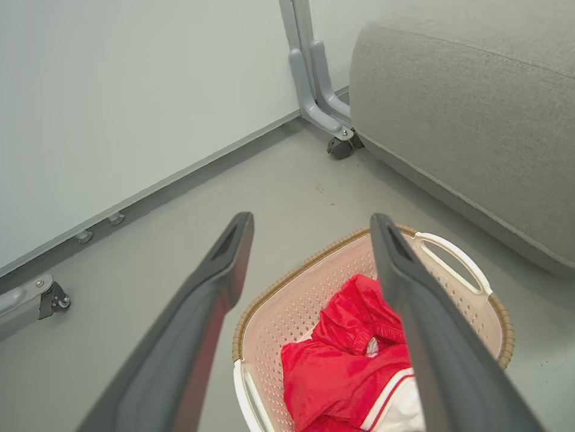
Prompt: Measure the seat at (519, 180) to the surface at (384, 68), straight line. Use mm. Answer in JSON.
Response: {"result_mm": 278}

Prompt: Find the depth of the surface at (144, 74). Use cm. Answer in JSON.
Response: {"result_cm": 59.7}

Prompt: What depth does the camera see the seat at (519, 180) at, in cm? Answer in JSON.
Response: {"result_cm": 36.0}

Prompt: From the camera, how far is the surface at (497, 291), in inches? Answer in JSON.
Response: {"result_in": 18.4}

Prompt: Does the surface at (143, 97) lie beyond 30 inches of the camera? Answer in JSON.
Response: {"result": false}

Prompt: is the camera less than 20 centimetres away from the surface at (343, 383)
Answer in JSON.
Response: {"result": false}

